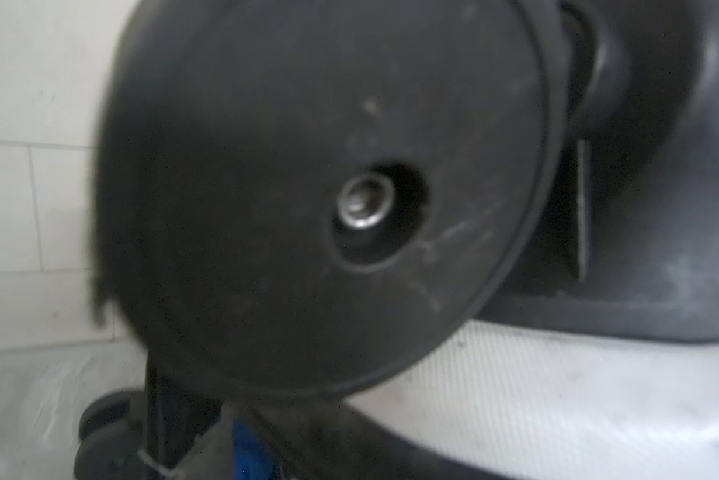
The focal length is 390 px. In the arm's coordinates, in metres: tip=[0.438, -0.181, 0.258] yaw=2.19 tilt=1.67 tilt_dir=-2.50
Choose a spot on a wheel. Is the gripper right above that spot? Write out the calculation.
Wheel: at (108, 463)
Where the gripper would land: below the image
Error right in the image ~ -0.131 m
Error up in the image ~ 0.133 m
Image right, in the arm's axes = (cos(yaw), sin(yaw)) = (cos(2.19), sin(2.19)) = (-0.580, 0.814)
Image up, in the arm's axes = (-sin(yaw), cos(yaw)) = (-0.814, -0.580)
Move = error right * image right + error up * image up = -0.131 * (-0.580, 0.814) + 0.133 * (-0.814, -0.580) = (-0.032, -0.184) m
Target = tip + move = (0.438, -0.181) + (-0.032, -0.184) = (0.406, -0.365) m
Length of the move = sqrt((-0.032)**2 + (-0.184)**2) = 0.187 m
Lined up (within 0.02 m)? 0.187 >= 0.02, so no
